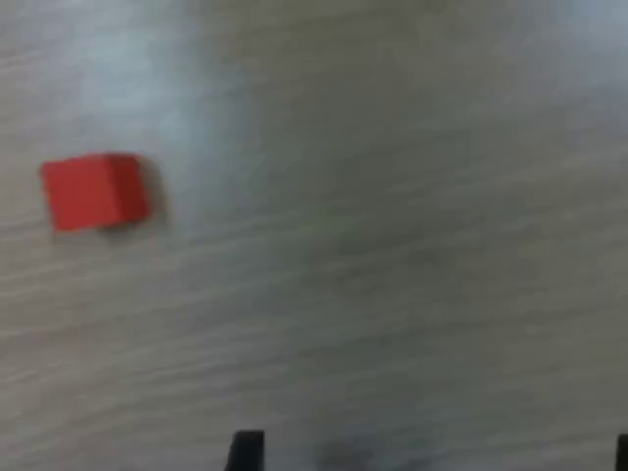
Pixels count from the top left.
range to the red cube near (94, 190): 8.2 in
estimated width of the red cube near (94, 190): 1.3 in
